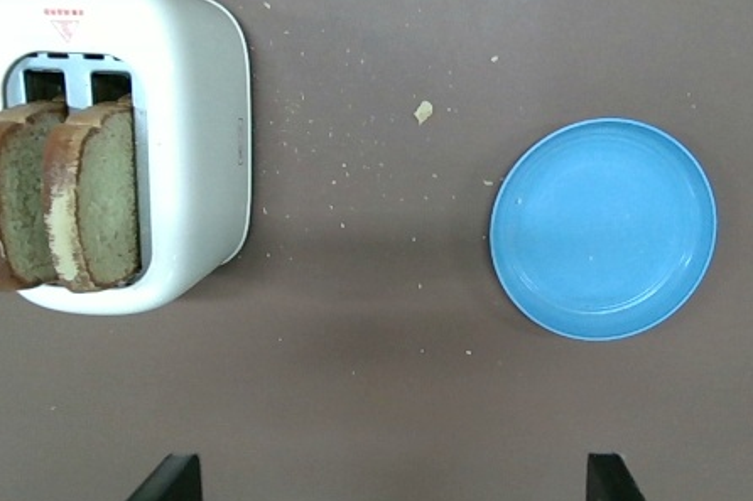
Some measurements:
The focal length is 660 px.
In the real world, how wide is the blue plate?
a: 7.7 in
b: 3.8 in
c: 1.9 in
a

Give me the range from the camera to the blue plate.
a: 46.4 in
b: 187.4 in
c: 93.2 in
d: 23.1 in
d

